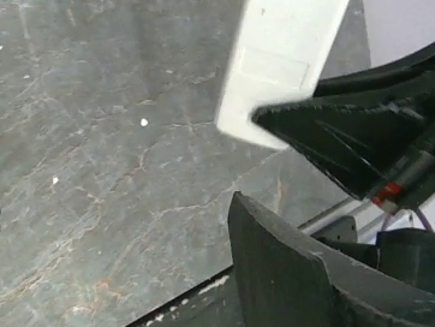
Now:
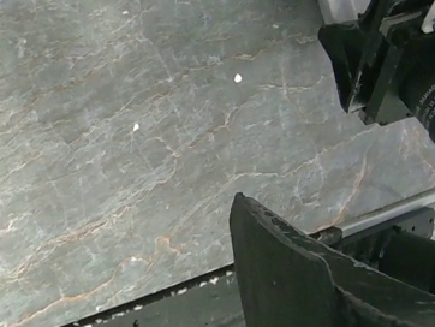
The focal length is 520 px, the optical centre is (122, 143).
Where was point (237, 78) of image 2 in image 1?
[143, 122]
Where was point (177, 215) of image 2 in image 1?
[111, 259]
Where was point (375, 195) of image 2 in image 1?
[297, 212]
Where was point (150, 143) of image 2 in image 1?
[72, 193]
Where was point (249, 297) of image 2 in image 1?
on the gripper
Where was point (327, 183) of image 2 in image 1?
hidden
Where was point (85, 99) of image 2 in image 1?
[2, 160]
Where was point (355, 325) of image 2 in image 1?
on the gripper
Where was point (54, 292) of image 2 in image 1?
out of view
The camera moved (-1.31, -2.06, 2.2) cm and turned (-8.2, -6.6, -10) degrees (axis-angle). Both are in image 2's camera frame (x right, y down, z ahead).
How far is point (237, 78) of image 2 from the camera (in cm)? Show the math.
Same point in image 1: (143, 122)
Lens distortion: small
Without the rotation = (143, 122) rotated by (8.2, 6.6, 10) degrees = (214, 56)
Disparity in x = 214 - 237 = -23 px
Pixels from centre = 214 - 122 = 92 px
Depth = (focal length * move right - pixels from centre * move ahead) / disparity = (520 * (-1.31) - 92 * 2.2) / (-23) = (-681.2 - 202.4) / (-23) = -883.6 / (-23) = 38.4 cm
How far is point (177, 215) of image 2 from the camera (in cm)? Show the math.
Same point in image 1: (111, 259)
Lens distortion: small
Without the rotation = (111, 259) rotated by (8.2, 6.6, 10) degrees = (157, 185)
Disparity in y = 185 - 215 = -30 px
Pixels from centre = 185 - 143 = 42 px
Depth = (focal length * move down - pixels from centre * move ahead) / disparity = (520 * (-2.06) - 42 * 2.2) / (-30) = (-1071.2 - 92.4) / (-30) = -1163.6 / (-30) = 38.8 cm
